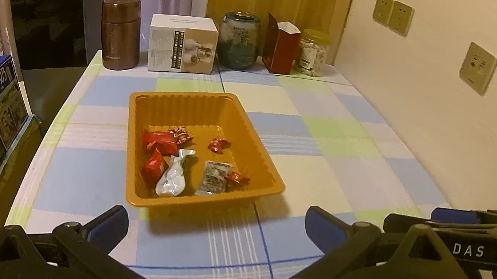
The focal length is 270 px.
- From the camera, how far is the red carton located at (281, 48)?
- Around 75.1 cm
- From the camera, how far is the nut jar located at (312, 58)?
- Around 79.8 cm
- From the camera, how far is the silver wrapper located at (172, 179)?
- Around 39.7 cm
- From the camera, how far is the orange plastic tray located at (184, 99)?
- Around 52.6 cm
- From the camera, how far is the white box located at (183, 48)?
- Around 69.4 cm
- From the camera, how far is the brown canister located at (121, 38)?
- Around 66.2 cm
